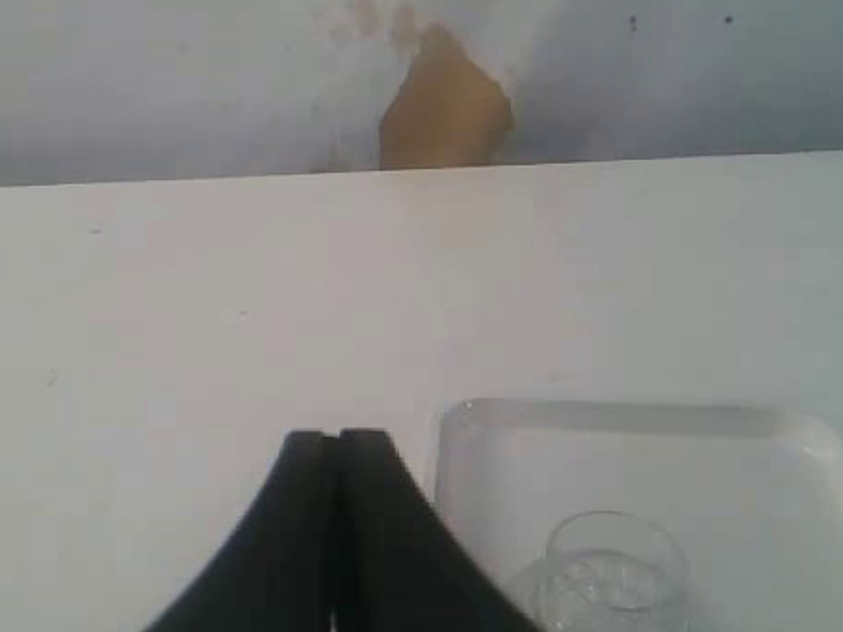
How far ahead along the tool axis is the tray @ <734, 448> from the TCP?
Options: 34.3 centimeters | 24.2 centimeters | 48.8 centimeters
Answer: 24.2 centimeters
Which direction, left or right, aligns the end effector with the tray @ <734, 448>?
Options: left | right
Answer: right
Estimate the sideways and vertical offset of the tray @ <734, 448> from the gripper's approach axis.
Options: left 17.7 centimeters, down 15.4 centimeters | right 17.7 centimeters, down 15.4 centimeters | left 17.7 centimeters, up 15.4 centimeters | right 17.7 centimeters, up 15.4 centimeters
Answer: right 17.7 centimeters, down 15.4 centimeters
